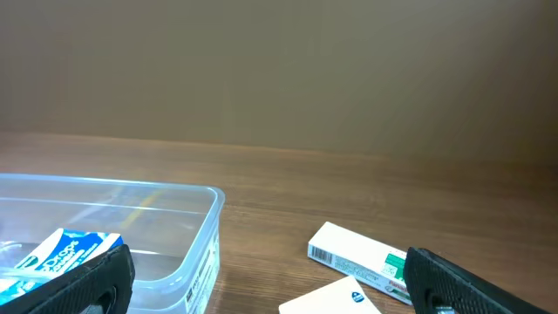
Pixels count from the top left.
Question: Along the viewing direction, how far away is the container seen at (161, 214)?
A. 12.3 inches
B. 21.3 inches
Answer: A.

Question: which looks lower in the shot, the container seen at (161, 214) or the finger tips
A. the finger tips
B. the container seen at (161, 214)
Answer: A.

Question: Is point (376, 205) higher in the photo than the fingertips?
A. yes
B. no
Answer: A.

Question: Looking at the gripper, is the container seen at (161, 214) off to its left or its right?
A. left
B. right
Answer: A.

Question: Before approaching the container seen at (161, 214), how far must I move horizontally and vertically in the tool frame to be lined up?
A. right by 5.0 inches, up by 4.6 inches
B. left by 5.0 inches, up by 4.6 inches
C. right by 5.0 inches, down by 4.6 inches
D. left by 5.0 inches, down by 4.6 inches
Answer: D.

